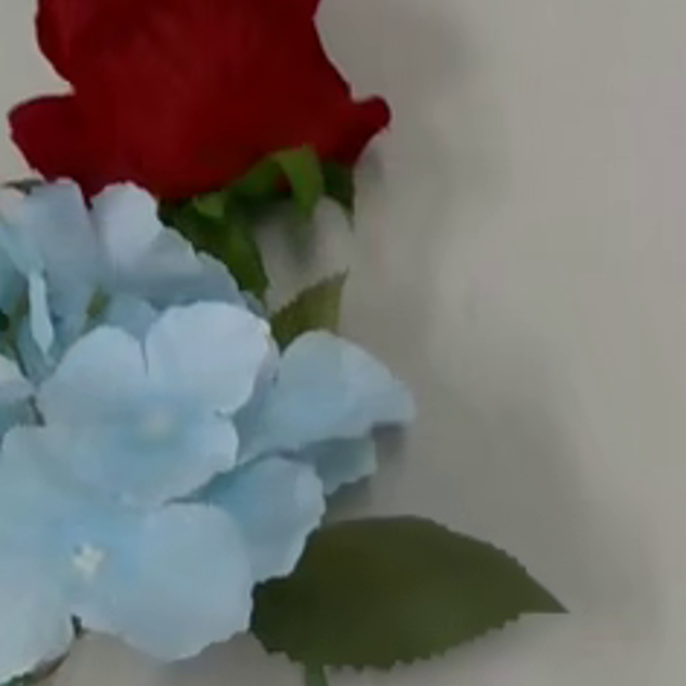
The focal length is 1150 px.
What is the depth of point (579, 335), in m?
0.275
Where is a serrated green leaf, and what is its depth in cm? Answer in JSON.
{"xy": [350, 594], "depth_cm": 28.3}
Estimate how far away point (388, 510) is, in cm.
29.0
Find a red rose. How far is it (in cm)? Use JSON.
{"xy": [187, 45], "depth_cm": 25.8}
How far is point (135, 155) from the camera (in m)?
0.268
